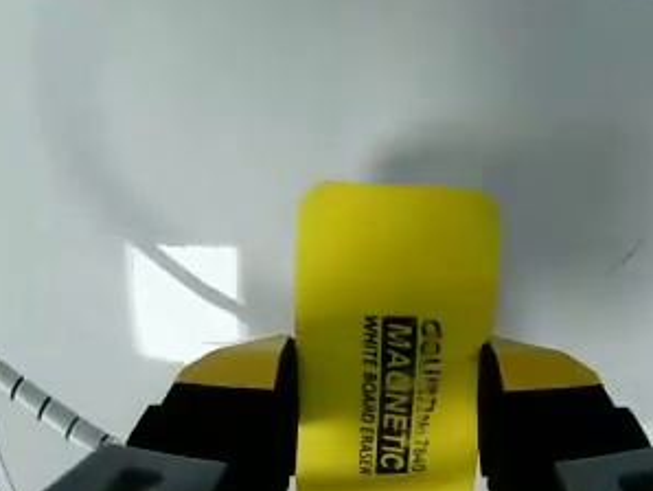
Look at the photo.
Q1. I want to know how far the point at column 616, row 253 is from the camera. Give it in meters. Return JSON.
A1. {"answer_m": 0.169}

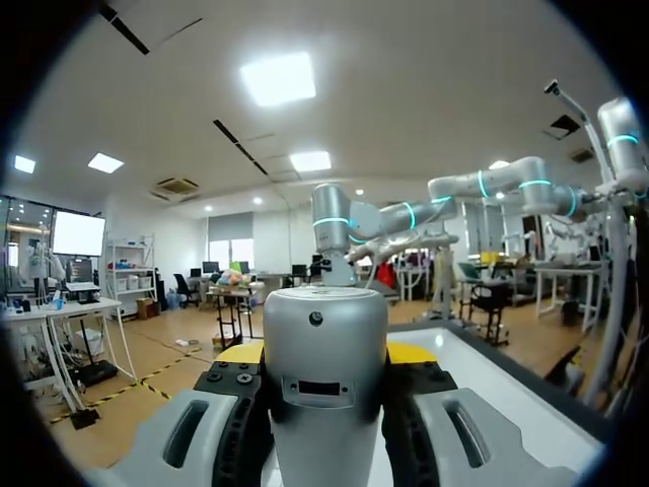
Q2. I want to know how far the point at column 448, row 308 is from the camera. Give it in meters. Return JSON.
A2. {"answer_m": 2.038}

